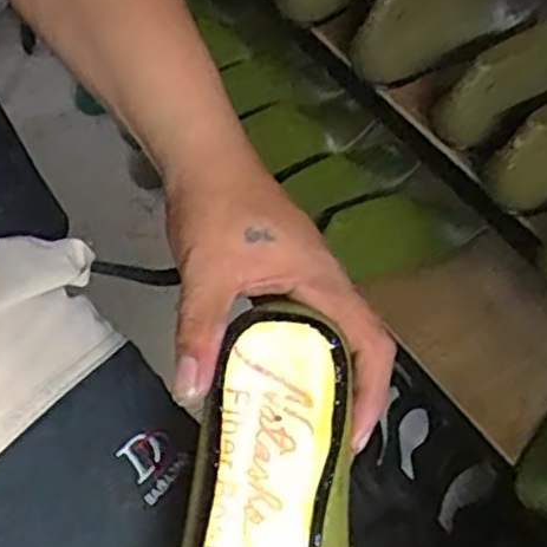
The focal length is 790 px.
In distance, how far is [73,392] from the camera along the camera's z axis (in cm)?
36.5

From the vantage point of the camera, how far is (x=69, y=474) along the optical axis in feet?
1.122

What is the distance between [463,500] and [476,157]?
42.9 cm

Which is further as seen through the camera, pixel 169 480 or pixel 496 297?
pixel 496 297

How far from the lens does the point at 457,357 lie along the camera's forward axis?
857 mm

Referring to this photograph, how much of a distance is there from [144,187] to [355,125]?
41.8 cm

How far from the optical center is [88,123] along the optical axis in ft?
4.325

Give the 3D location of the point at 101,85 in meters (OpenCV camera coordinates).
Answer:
(-0.088, -0.095, 0.408)

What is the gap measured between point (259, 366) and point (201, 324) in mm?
30

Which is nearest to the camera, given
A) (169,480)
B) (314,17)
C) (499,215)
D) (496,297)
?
(169,480)

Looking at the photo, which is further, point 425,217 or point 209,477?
point 425,217

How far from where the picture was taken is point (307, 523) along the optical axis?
0.303 metres

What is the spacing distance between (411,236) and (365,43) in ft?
1.053

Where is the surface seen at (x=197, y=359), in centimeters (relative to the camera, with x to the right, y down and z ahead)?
(-3.1, 3.6, 32.3)

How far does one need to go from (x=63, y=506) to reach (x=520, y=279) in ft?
2.292

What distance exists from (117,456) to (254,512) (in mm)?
89

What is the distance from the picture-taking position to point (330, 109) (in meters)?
1.007

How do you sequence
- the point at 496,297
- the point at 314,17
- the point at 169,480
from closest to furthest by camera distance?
the point at 169,480
the point at 314,17
the point at 496,297

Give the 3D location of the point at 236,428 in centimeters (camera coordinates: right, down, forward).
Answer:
(-1.5, 6.2, 31.2)

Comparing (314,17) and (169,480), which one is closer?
(169,480)

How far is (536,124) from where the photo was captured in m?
0.594

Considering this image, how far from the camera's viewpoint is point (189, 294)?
33.7 centimetres

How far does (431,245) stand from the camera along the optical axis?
0.972 metres
